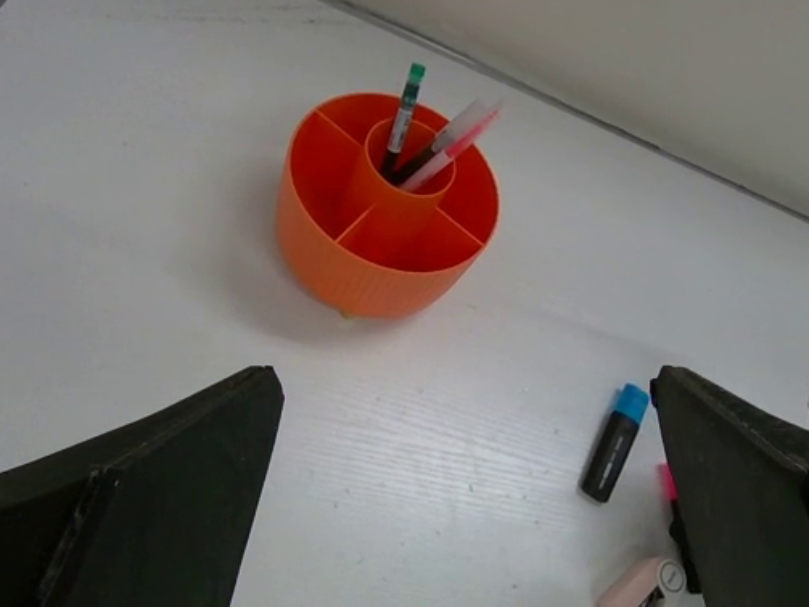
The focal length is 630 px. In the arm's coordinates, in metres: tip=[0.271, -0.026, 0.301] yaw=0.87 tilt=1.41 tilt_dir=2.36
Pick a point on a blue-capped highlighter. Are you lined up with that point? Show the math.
Blue-capped highlighter: at (618, 433)
Going straight down, the gripper lands at: (286, 549)
Gap right in the picture ≈ 0.246 m
Gap up in the picture ≈ 0.100 m
Picture right, in the arm's axes = (cos(yaw), sin(yaw)) = (cos(0.87), sin(0.87)) = (0.645, 0.764)
Picture up, in the arm's axes = (-sin(yaw), cos(yaw)) = (-0.764, 0.645)
Move = gap right × picture right + gap up × picture up = 0.246 × (0.645, 0.764) + 0.100 × (-0.764, 0.645) = (0.082, 0.252) m
New position = tip + move = (0.271, -0.026) + (0.082, 0.252) = (0.353, 0.226) m
Length of the move = √(0.082² + 0.252²) = 0.265 m
Lined up (within 0.02 m)? 0.265 ≥ 0.02, so no
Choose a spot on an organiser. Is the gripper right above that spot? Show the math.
Organiser: at (407, 232)
Going straight down, the gripper lands at: (286, 549)
Gap right in the picture ≈ 0.042 m
Gap up in the picture ≈ 0.198 m
Picture right, in the arm's axes = (cos(yaw), sin(yaw)) = (cos(0.87), sin(0.87)) = (0.645, 0.764)
Picture up, in the arm's axes = (-sin(yaw), cos(yaw)) = (-0.764, 0.645)
Move = gap right × picture right + gap up × picture up = 0.042 × (0.645, 0.764) + 0.198 × (-0.764, 0.645) = (-0.124, 0.160) m
New position = tip + move = (0.271, -0.026) + (-0.124, 0.160) = (0.147, 0.134) m
Length of the move = √((-0.124)² + 0.160²) = 0.202 m
Lined up (within 0.02 m)? 0.202 ≥ 0.02, so no
